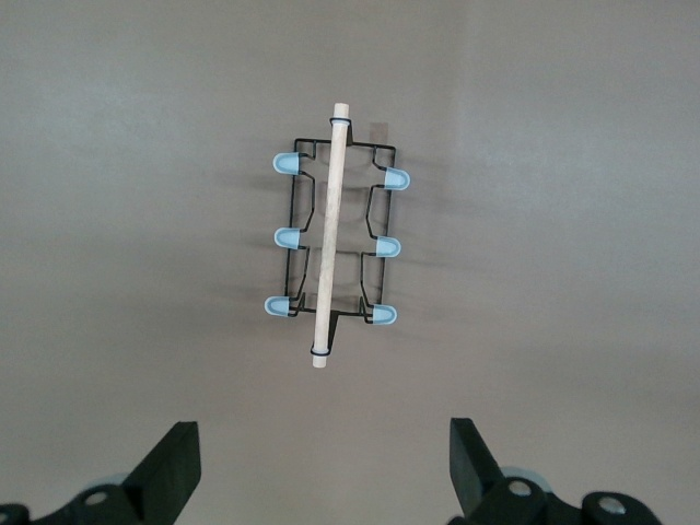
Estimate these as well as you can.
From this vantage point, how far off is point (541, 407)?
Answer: ~23.6 inches
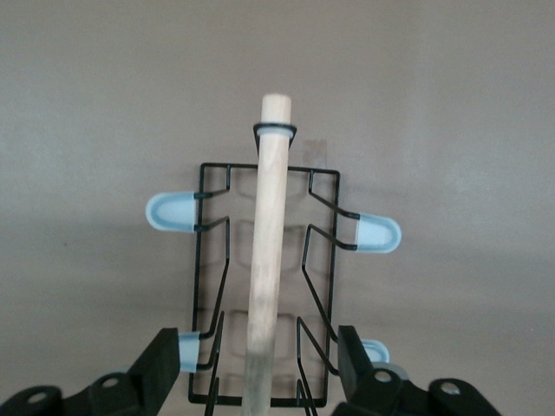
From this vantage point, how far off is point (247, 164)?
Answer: ~12.7 inches
